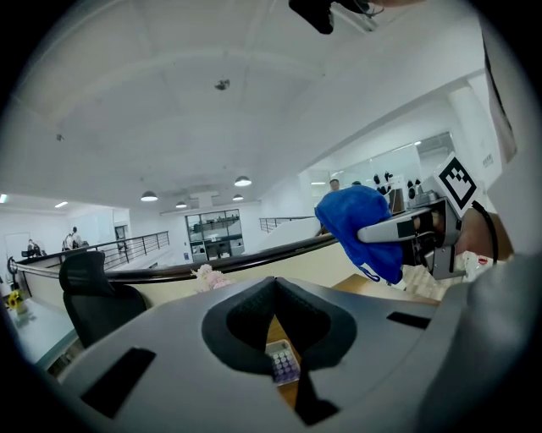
What's the z-distance of the spot at pixel 269,105 from the camera?
[a] 2.2 m [b] 0.5 m [c] 1.1 m
=> a
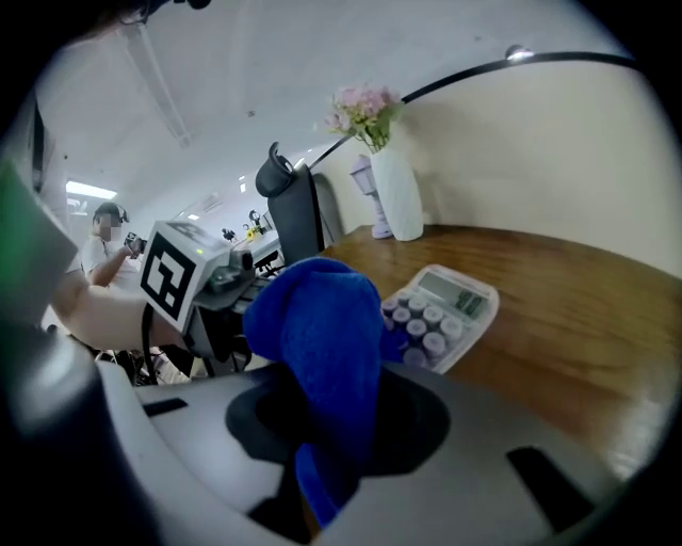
What's the z-distance of the spot at pixel 230,217 from the camera?
[a] 1.2 m [b] 2.2 m [c] 4.2 m
=> c
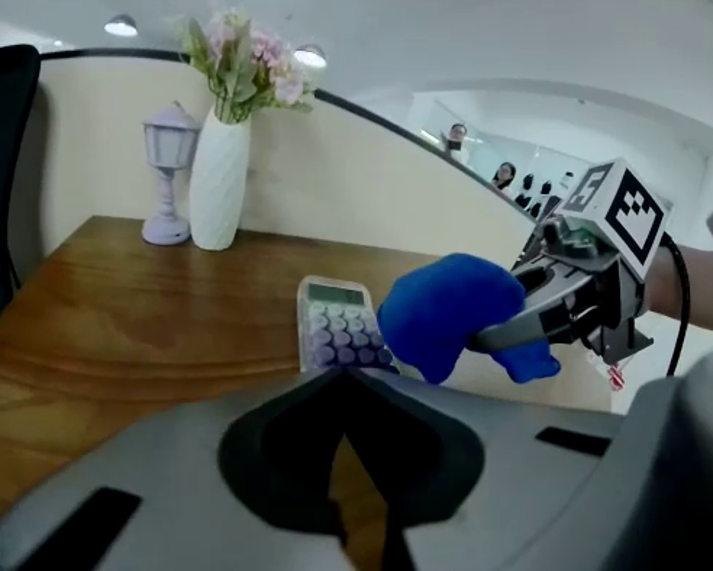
What's the z-distance of the spot at pixel 242,268 from the camera? Measure in m. Roughly is fine.
=> 0.3 m
